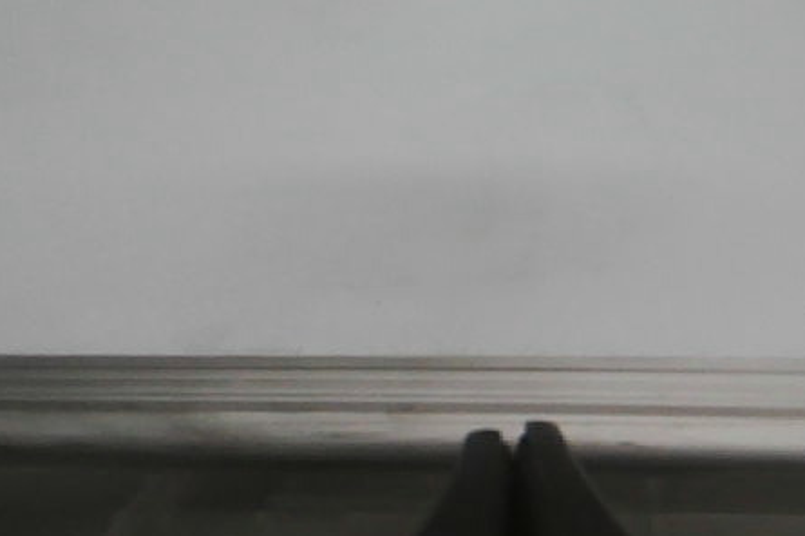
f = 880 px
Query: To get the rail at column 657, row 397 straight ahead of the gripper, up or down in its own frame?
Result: down
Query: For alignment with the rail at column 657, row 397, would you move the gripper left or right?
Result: right
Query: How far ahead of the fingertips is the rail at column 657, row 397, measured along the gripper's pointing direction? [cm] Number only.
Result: 6.0
